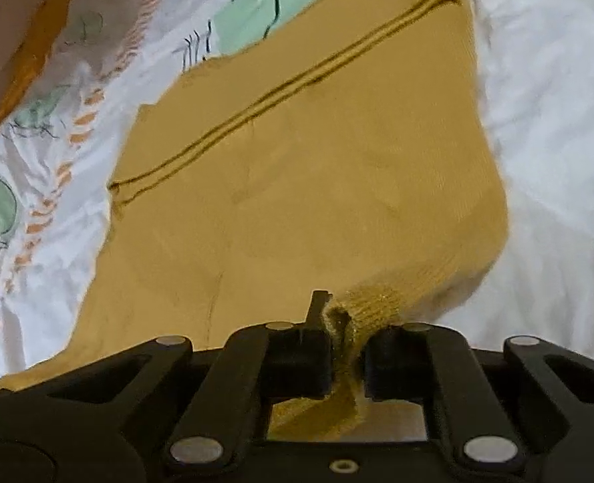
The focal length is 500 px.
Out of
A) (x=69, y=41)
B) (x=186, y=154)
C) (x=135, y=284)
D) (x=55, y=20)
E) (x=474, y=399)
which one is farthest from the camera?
(x=55, y=20)

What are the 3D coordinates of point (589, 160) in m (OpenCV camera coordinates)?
(0.118, -0.031, 0.175)

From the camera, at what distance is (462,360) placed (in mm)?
84

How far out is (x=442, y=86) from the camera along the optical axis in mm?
253

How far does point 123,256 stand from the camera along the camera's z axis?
0.413 m

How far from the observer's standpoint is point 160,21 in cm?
79.7

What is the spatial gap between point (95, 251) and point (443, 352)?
1.458 ft

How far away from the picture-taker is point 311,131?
0.319 metres

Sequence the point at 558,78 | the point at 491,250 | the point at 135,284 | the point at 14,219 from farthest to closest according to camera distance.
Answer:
the point at 14,219 → the point at 135,284 → the point at 558,78 → the point at 491,250

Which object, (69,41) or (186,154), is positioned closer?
(186,154)

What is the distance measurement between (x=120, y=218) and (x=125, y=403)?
1.368 feet

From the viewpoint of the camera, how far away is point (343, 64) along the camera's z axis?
33.3 centimetres

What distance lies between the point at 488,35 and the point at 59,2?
1.283 metres

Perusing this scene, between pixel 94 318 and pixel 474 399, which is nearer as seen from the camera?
pixel 474 399

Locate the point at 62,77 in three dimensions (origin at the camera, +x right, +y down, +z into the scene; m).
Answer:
(-0.485, -0.317, 0.896)

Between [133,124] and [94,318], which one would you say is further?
[133,124]

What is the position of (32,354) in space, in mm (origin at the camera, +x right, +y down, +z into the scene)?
(-271, 120, 450)

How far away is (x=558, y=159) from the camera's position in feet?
0.610

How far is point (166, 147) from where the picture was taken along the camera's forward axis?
46.5 centimetres

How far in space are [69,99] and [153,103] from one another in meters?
0.369

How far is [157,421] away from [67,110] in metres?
0.887

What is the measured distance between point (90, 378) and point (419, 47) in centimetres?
27.6

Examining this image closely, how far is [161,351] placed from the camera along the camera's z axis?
3.52 inches
